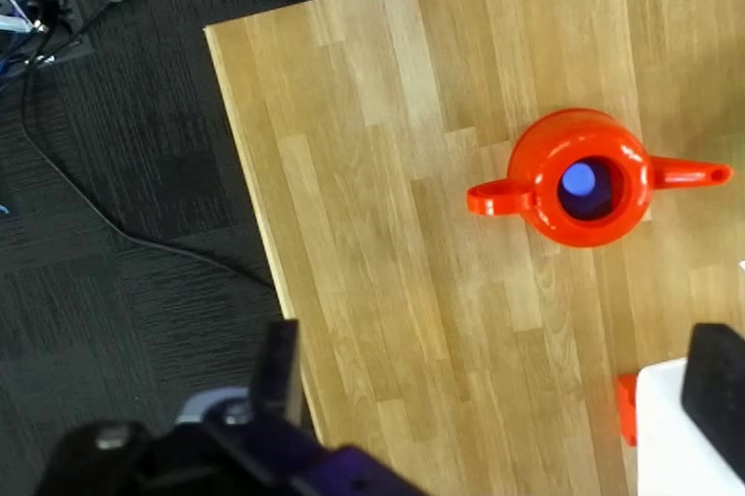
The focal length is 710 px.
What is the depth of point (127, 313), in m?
1.52
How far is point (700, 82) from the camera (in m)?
0.60
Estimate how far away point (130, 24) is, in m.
1.34
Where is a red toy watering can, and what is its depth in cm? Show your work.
Pixel: (584, 176)
Opposite edges: (577, 246), (620, 124)
Size in pixels = sqrt((620 - 577)^2 + (246 - 124)^2) = 129 px
Physical size ≈ 9.8 cm
Depth = focal length * physical size / size in pixels = 710 * 9.8 / 129 = 53.9 cm
